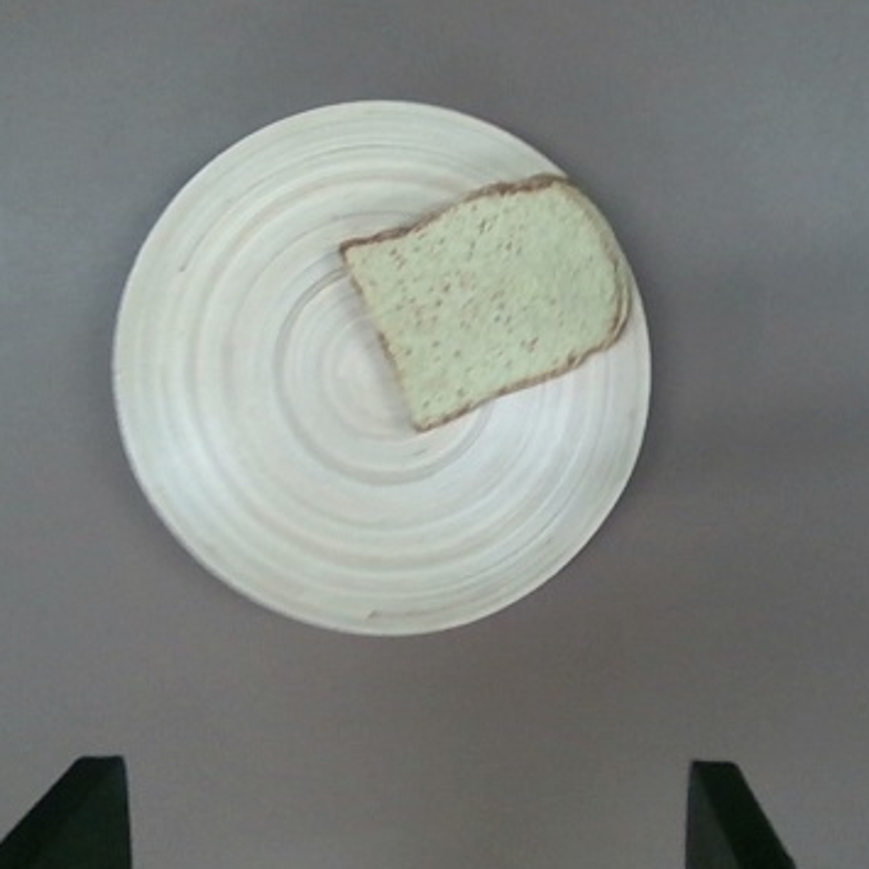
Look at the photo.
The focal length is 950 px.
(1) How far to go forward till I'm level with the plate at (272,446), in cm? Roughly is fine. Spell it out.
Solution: Forty-one centimetres.
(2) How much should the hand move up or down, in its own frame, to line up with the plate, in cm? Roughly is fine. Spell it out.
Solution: Up by three centimetres.
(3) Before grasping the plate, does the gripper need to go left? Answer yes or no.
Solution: Yes.
